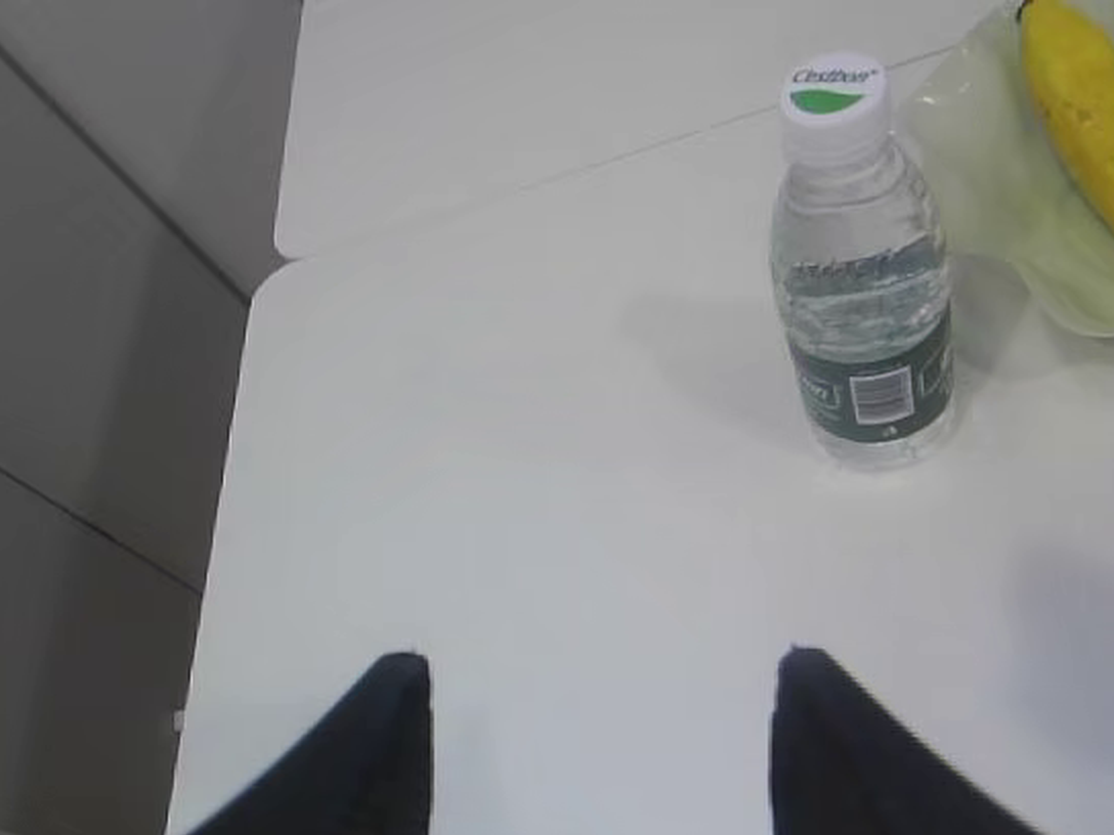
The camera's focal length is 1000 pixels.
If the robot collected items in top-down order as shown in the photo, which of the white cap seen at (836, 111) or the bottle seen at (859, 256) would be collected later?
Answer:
the bottle
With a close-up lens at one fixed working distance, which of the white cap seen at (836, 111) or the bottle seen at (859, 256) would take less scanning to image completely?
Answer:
the white cap
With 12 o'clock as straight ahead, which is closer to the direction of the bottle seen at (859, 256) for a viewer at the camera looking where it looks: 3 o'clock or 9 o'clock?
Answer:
3 o'clock
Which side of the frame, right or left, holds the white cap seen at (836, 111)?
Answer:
right
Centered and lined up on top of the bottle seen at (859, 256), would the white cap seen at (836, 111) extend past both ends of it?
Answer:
no
